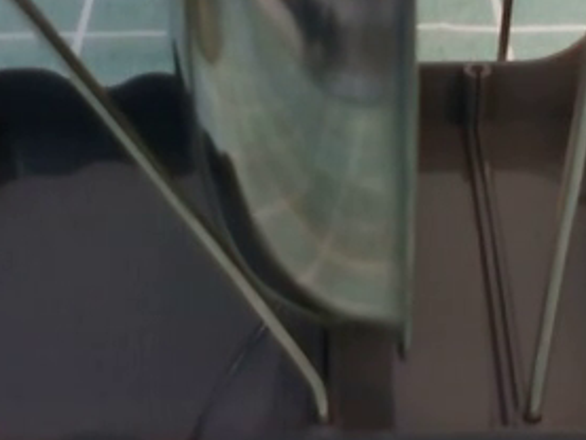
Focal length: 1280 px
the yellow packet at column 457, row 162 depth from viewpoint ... Not in frame.
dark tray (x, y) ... column 83, row 271
